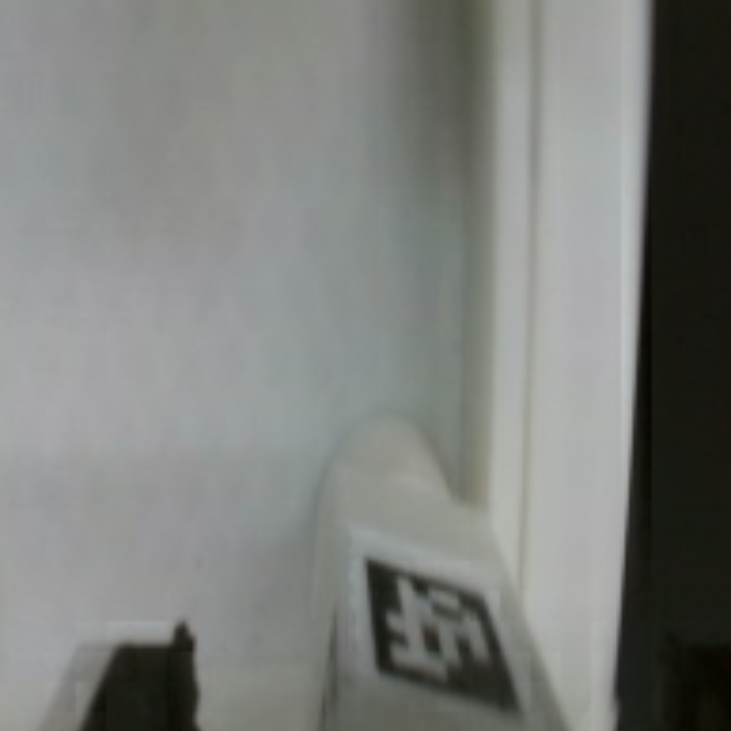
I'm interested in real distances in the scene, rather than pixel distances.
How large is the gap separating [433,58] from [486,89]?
0.013m

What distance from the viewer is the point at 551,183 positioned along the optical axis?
0.113 metres

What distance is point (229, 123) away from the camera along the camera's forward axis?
0.437ft

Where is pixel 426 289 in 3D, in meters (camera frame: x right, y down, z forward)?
(0.014, -0.010, 0.141)

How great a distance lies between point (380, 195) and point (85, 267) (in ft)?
0.217

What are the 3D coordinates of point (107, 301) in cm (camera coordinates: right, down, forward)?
(-5.8, -0.8, 13.7)

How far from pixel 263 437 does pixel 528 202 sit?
69 mm

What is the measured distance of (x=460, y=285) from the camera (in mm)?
141

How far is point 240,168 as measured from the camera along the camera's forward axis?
0.135 m

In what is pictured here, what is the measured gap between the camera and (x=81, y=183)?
133 mm

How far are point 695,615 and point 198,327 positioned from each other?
0.401ft

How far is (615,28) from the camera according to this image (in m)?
0.109

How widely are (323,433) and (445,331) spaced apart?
32 mm

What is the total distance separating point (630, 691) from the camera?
150mm

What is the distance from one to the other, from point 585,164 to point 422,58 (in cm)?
4.0

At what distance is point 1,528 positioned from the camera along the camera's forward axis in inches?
5.59

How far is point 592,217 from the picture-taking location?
11.4 centimetres

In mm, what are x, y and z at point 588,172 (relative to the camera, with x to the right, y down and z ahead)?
(42, -21, 113)
